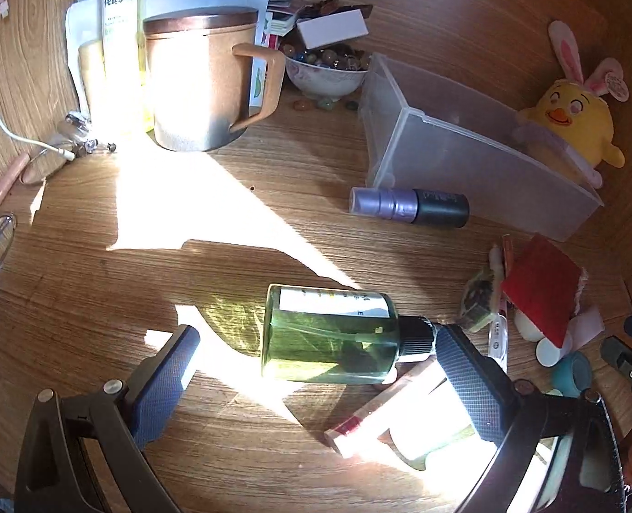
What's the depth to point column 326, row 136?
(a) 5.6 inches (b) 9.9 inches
(b) 9.9 inches
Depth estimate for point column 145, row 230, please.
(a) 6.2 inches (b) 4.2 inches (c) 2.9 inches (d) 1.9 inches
(a) 6.2 inches
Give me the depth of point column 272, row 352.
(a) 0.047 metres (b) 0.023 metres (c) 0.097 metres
(c) 0.097 metres
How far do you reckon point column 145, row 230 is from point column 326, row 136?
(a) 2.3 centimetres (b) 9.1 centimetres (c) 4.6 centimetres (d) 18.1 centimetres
(d) 18.1 centimetres
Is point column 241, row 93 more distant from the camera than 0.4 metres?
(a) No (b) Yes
(a) No
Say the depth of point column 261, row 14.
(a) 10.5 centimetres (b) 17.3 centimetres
(b) 17.3 centimetres
